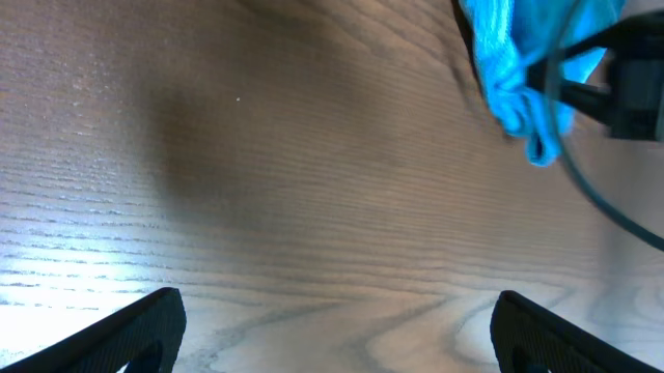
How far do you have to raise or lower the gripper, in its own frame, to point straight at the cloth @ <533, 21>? Up by 2.9 inches
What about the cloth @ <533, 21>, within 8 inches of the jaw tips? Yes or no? No
